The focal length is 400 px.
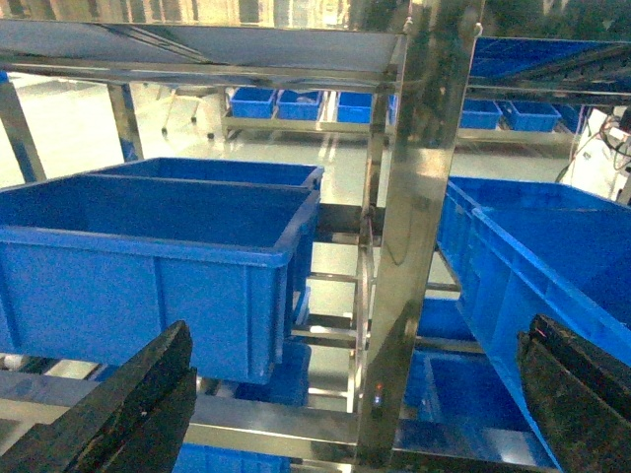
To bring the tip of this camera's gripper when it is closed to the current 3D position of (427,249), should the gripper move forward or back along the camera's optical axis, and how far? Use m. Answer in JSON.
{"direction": "forward", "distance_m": 0.187}

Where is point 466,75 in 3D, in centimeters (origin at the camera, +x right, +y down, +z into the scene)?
(8.5, -10.1, 23.6)

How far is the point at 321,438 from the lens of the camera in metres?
0.418

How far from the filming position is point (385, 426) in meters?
0.388

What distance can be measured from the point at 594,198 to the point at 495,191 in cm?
23.1

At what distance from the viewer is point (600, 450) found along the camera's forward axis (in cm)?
7.3

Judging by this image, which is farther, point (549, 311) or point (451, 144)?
point (549, 311)

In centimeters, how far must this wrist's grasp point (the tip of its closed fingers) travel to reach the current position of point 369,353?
25.6

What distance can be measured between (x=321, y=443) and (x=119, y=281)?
279mm

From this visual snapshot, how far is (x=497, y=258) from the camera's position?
0.513 m

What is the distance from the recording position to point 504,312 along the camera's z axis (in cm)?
48.7

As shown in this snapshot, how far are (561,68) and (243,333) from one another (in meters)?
0.516

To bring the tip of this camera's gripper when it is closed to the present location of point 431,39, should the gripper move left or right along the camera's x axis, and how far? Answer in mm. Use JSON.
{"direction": "right", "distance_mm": 51}

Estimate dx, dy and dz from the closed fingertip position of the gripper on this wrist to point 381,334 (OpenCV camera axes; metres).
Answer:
(0.038, 0.052, 0.230)

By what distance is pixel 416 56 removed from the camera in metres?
0.225

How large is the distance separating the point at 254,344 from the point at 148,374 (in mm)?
382

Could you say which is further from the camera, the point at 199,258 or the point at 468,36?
the point at 199,258

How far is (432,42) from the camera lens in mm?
221

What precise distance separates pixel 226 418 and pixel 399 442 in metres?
0.187

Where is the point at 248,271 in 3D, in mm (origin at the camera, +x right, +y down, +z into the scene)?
(-77, 27, 410)

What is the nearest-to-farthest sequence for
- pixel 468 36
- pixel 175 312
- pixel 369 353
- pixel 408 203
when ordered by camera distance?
pixel 468 36 → pixel 408 203 → pixel 369 353 → pixel 175 312

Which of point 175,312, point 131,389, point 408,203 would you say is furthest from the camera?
point 175,312

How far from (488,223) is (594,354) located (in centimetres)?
47.6

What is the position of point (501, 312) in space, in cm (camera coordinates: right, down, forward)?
(22.1, 8.5, 49.5)

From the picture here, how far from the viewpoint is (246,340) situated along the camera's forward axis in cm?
44.0

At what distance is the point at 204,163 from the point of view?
107.0 cm

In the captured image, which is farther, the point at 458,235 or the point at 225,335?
the point at 458,235
